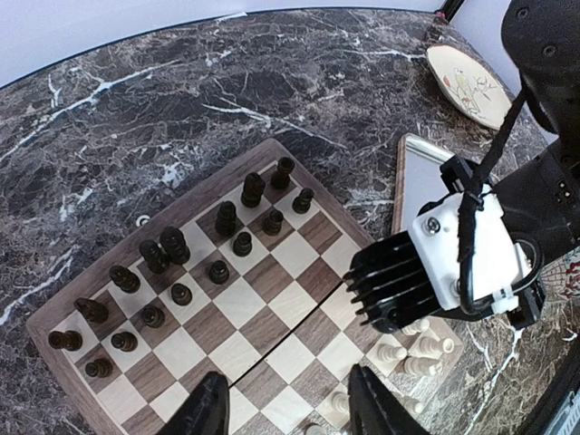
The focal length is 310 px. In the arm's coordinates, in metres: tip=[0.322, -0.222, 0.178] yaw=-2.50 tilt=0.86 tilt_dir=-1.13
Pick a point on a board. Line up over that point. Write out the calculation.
Board: at (278, 323)
Going straight down, the gripper lands at: (247, 365)
Gap right in the image ≈ 0.024 m
Gap up in the image ≈ 0.032 m
Image right, in the arm's axes = (cos(yaw), sin(yaw)) = (cos(-2.50), sin(-2.50)) = (-0.801, -0.598)
Image up, in the arm's axes = (-sin(yaw), cos(yaw)) = (0.598, -0.801)
Move = gap right * image right + gap up * image up = 0.024 * (-0.801, -0.598) + 0.032 * (0.598, -0.801) = (0.000, -0.040) m
New position = tip + move = (0.322, -0.222) + (0.000, -0.040) = (0.322, -0.262) m
Distance to move = sqrt(0.000^2 + (-0.040)^2) = 0.040 m
Already lined up (within 0.02 m)? 0.040 >= 0.02, so no
